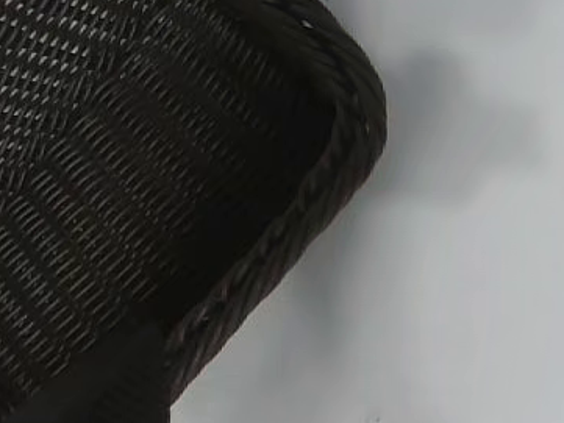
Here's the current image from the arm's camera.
### How far does the camera sit from pixel x=549, y=389? In meters, please. Number only.
0.306

### What is the distance between the camera and pixel x=14, y=114? In meters, please. Number only.
0.370

### What's the range from the camera to pixel x=275, y=47? In meters, please. Number only.
0.345

